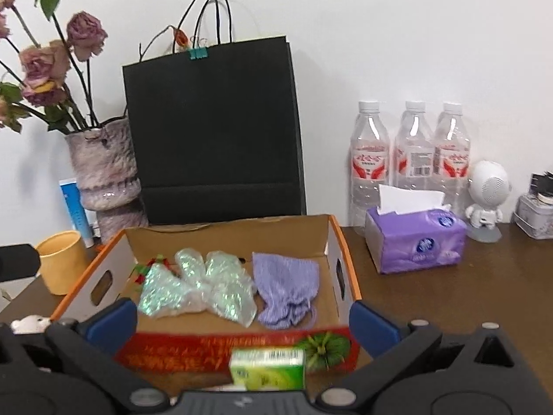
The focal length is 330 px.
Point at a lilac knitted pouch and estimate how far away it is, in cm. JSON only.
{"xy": [285, 284], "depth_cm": 40.5}
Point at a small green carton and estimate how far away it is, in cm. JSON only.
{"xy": [267, 369], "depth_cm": 26.4}
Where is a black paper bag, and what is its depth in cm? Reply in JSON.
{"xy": [215, 126], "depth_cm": 43.7}
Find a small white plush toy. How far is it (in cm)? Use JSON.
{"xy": [30, 324], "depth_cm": 33.7}
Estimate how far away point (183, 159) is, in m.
0.47
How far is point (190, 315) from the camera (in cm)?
39.2
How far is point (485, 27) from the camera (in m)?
0.36
